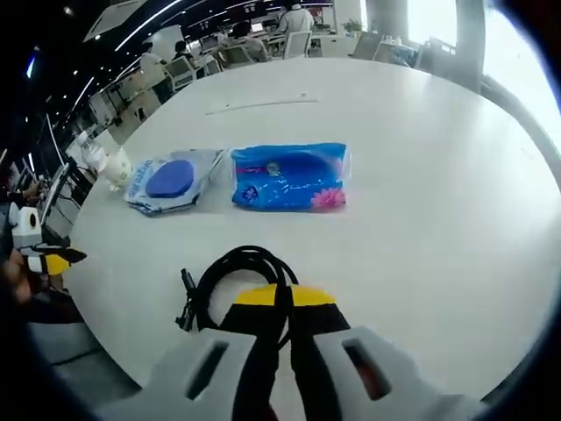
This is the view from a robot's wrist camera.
Input: Set the gripper width for the tissue pack: how wide is it (millimetres)? Number only.
Output: 75
Input: In the real world, how long is the tissue pack (millimetres)? Number only.
Output: 130
Input: If you measured straight from the tissue pack near (x=288, y=176) to the table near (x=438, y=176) with a ruler, what would you get (millimetres)? Number only.
Output: 216
